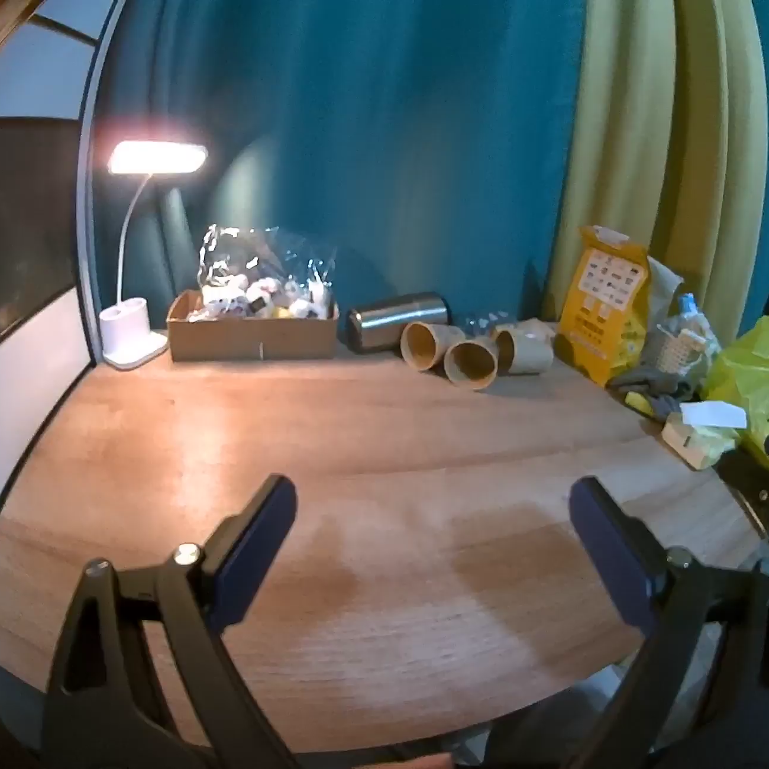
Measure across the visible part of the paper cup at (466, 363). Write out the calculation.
True span: about 7.6 cm
Edge pixels: (444, 363), (497, 363)
Span in the image = 497 - 444 = 53 px
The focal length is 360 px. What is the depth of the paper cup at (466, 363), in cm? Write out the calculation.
Distance = focal length * true span / span in the image = 360 * 7.6 / 53 = 51.6 cm
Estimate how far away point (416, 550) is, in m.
0.273
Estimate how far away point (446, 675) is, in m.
0.182
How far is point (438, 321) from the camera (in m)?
0.582
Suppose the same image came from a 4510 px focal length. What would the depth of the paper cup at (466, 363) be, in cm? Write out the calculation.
Distance = focal length * true span / span in the image = 4510 * 7.6 / 53 = 646.7 cm
